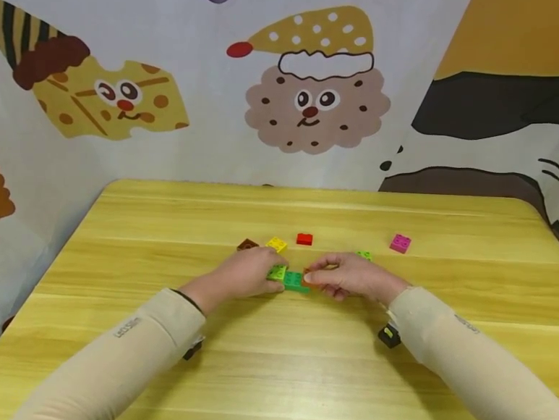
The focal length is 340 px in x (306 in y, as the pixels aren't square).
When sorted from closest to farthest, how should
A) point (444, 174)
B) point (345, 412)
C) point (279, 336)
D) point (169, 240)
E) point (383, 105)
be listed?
point (345, 412)
point (279, 336)
point (383, 105)
point (169, 240)
point (444, 174)

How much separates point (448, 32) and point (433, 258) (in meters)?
0.445

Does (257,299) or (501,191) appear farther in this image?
(501,191)

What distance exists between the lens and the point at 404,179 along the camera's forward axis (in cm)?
80.2

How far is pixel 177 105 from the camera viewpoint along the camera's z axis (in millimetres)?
623

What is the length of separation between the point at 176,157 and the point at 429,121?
0.530 m

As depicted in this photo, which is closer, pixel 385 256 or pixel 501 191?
pixel 385 256

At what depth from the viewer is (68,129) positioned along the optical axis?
66.1 centimetres

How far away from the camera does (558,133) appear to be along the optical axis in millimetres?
703

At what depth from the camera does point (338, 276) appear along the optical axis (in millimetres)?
529

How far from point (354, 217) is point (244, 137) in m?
0.308

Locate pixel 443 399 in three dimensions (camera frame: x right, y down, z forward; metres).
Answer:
(0.234, 0.299, 0.485)

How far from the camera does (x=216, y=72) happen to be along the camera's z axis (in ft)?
1.855

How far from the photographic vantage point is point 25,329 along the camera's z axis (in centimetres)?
54.3

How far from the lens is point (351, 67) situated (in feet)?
1.832

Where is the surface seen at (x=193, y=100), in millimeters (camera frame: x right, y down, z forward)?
(-156, -220, 614)

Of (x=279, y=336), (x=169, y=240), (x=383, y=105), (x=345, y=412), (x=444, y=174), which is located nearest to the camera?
(x=345, y=412)

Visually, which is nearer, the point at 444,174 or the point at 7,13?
the point at 7,13

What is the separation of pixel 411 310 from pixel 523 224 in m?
0.495

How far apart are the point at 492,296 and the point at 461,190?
31.1cm

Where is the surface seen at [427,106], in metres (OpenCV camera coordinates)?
(0.275, -0.212, 0.622)

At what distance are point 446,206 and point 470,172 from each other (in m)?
0.099

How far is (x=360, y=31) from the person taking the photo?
505 mm
